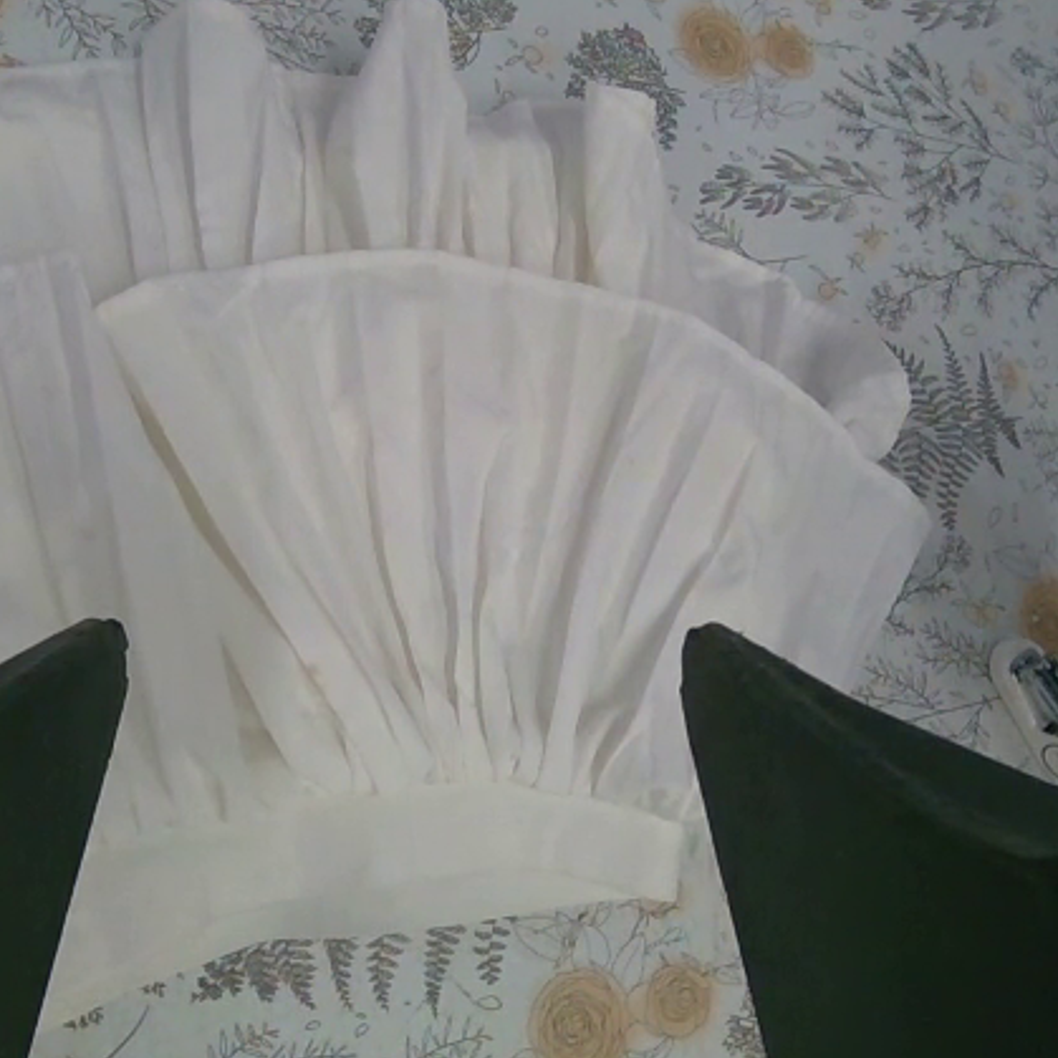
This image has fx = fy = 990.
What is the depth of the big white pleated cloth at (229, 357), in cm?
33.6
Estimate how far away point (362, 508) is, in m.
0.326
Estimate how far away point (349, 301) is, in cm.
33.5
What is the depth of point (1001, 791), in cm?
8.3
